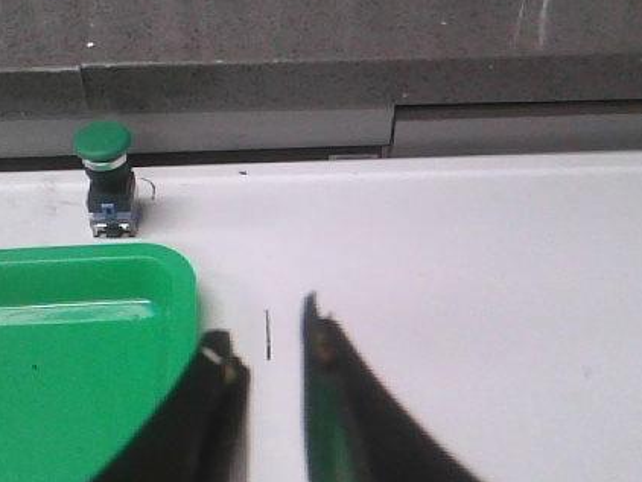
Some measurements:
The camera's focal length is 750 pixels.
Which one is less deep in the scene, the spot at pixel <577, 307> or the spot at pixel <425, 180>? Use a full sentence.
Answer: In the comparison between the spot at pixel <577, 307> and the spot at pixel <425, 180>, the closer to the camera is the spot at pixel <577, 307>.
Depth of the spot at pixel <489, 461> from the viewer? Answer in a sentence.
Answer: The distance between the camera and the spot at pixel <489, 461> comes out to 408 mm.
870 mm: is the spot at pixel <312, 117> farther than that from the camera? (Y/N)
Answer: N
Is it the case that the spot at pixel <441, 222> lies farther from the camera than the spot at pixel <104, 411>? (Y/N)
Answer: Y
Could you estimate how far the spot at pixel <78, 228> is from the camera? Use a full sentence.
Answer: The z-distance from the camera to the spot at pixel <78, 228> is 515 mm.
